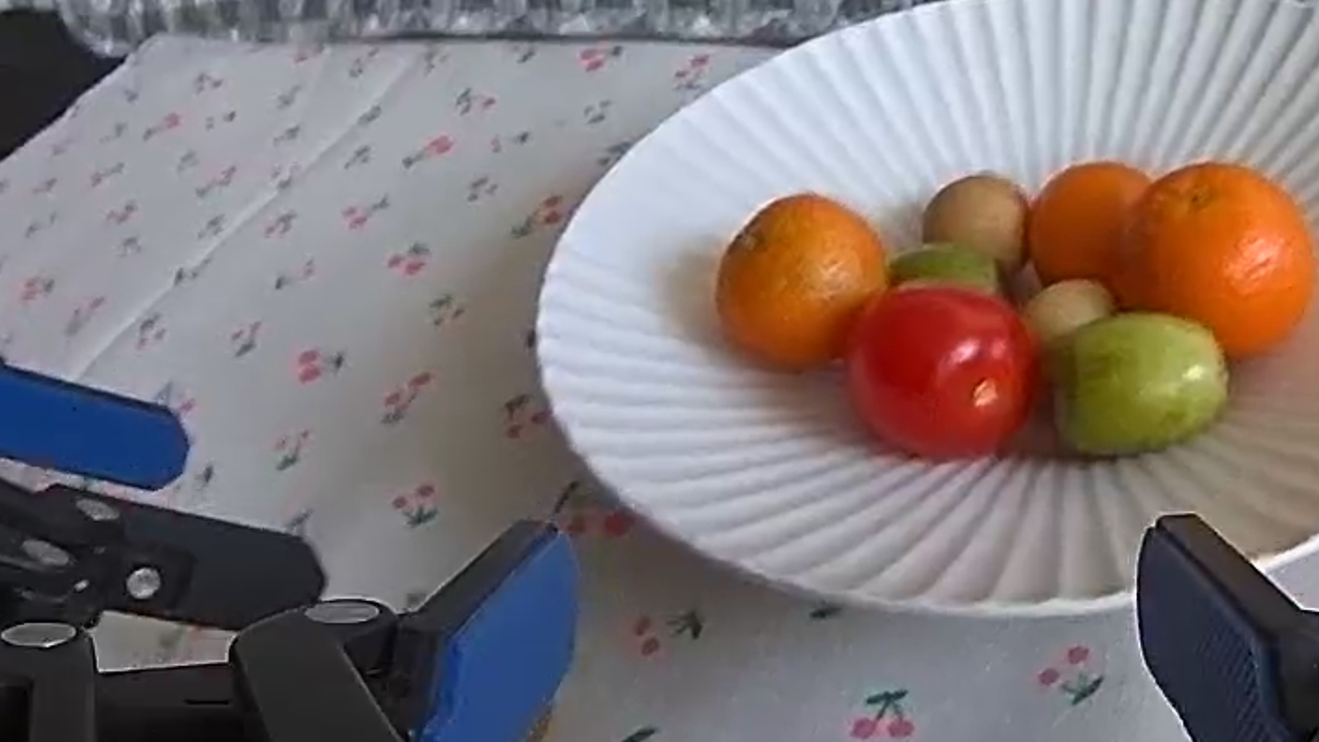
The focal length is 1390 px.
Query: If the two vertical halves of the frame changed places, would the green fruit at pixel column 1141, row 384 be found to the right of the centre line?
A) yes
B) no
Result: B
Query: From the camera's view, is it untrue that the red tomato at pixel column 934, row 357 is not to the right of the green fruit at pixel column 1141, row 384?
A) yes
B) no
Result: B
